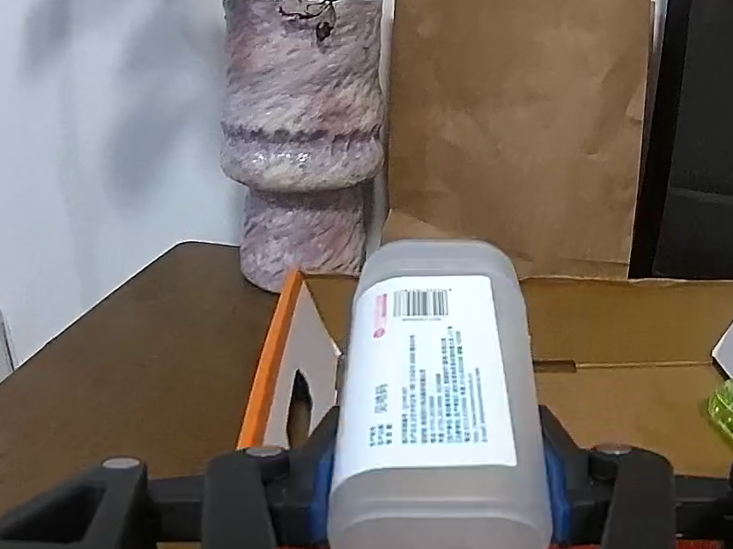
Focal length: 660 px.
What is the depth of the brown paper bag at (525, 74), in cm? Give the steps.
Physical size ≈ 20.5 cm
Opposite edges: (390, 66), (645, 82)
Size in the image = √((645 − 390)² + (82 − 66)²) = 256 px
Depth = focal length × physical size / size in the image = 660 × 20.5 / 256 = 52.9 cm
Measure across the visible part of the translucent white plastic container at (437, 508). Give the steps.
Physical size ≈ 3.6 cm
Opposite edges: (339, 420), (538, 420)
Size in the image = 538 − 339 = 199 px
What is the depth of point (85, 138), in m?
0.644
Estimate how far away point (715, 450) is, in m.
0.369
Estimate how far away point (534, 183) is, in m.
0.505
